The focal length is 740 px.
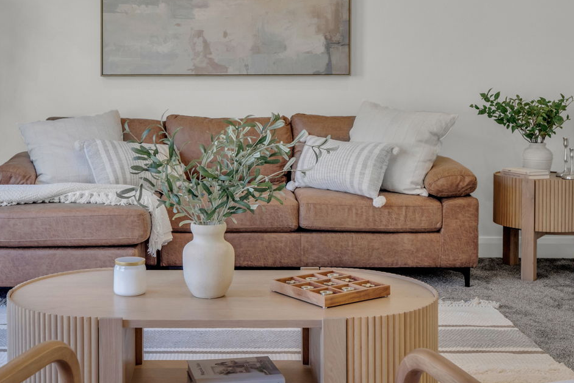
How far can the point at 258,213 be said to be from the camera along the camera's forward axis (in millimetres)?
3882

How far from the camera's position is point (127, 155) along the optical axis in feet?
13.2

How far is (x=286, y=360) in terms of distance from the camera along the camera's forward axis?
117 inches

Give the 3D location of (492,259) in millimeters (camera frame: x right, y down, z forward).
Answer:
(1274, 409, 4879)

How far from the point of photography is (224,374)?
7.53 ft

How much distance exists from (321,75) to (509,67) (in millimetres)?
1217

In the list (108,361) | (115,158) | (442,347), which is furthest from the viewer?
(115,158)

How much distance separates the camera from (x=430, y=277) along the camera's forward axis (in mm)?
4392

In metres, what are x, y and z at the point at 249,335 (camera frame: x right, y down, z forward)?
(-0.17, 0.61, 3.30)

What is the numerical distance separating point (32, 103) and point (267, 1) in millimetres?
1663

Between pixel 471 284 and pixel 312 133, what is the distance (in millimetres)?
1220

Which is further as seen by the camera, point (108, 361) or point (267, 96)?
point (267, 96)

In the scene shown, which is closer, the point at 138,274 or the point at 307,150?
the point at 138,274

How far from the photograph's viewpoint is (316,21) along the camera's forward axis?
472 cm

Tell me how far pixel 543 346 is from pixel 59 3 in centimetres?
339

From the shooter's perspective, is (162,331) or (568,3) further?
(568,3)

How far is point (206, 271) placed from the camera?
223 cm

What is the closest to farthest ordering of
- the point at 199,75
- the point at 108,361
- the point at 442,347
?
1. the point at 108,361
2. the point at 442,347
3. the point at 199,75

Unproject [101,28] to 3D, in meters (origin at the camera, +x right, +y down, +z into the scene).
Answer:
(-1.19, -1.05, 4.61)

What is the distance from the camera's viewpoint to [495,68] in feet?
16.0

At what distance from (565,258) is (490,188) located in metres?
0.61

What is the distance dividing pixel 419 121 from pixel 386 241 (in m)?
0.73

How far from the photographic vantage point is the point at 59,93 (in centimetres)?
465
